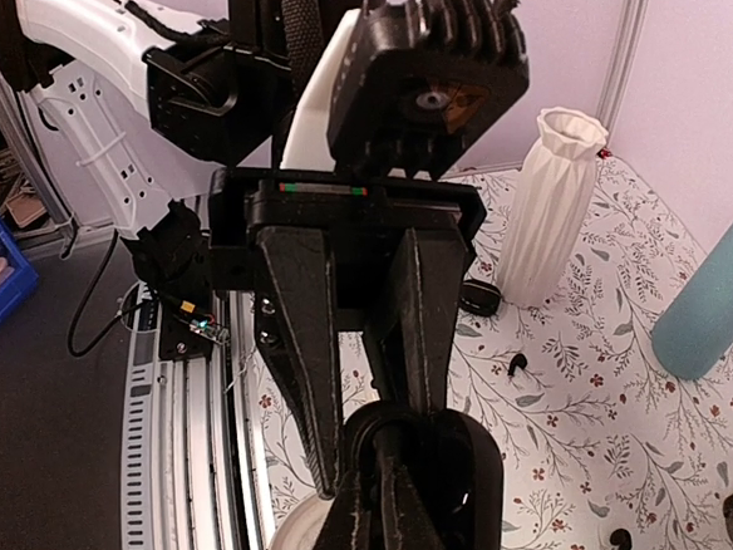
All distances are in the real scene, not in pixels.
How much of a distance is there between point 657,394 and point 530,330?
7.17 inches

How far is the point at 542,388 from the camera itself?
1.441ft

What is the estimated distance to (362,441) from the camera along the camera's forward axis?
10.3 centimetres

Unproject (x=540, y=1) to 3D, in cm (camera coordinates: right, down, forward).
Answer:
(27.3, -42.6, 53.8)

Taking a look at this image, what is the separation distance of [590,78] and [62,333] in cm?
97.7

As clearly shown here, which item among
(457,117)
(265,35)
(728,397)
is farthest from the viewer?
(728,397)

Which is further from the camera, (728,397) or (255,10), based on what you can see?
(728,397)

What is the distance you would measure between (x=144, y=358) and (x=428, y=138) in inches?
19.85

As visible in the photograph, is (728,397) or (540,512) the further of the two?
(728,397)

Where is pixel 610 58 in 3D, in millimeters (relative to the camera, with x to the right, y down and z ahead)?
(450, -396, 630)

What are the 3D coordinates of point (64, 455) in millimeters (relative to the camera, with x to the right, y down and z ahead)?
(-362, 219, 395)

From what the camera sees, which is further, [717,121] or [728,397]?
[717,121]

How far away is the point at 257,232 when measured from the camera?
125 millimetres

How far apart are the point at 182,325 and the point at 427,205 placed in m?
0.440

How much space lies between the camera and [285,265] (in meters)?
0.120

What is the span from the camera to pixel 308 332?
116 mm

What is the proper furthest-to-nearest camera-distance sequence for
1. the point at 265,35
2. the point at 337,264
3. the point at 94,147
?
1. the point at 94,147
2. the point at 265,35
3. the point at 337,264

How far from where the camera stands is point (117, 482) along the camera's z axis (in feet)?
1.245

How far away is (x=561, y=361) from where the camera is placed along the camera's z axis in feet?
1.508

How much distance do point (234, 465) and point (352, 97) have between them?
418 mm

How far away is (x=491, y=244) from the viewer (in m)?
0.584

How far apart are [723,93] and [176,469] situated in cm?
87.1

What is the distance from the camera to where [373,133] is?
9.5cm
